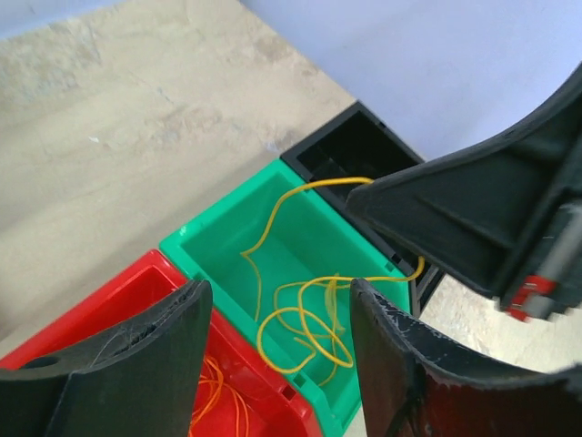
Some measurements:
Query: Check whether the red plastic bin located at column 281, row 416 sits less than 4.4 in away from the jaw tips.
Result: no
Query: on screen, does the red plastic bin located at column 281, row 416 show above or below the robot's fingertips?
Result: below
